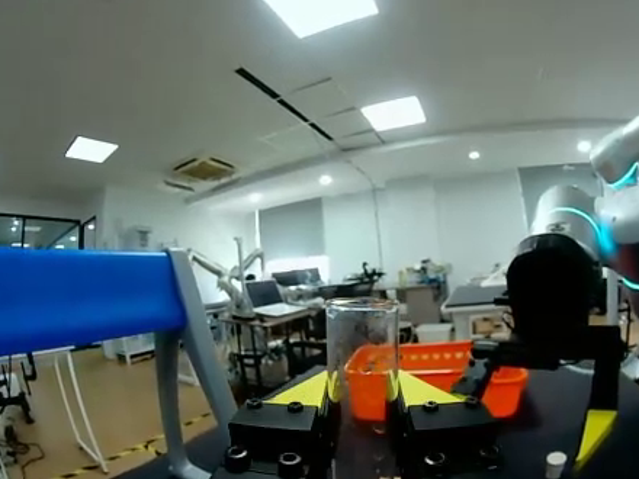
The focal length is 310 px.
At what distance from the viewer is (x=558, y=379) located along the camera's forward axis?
0.387 meters

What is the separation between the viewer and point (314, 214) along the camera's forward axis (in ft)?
19.914

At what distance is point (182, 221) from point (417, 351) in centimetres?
534.3

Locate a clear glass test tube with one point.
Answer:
[360,478]

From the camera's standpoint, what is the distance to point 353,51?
2052 mm

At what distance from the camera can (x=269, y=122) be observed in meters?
3.126

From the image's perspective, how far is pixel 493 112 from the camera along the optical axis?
9.508 ft

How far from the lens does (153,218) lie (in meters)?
4.598

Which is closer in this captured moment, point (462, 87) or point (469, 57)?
point (469, 57)

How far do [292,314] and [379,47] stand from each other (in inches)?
82.58

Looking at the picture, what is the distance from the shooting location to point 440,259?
15.953 feet

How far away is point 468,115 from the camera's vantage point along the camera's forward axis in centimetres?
302.3

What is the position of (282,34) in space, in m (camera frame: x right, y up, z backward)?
(-0.308, 1.444, -1.817)

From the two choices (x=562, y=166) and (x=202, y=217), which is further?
(x=202, y=217)

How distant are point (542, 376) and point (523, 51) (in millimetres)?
2579

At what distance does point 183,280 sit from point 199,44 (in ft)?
7.324

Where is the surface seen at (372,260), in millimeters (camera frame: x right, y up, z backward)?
(945, -377, -5451)

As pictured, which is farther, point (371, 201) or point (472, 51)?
point (371, 201)
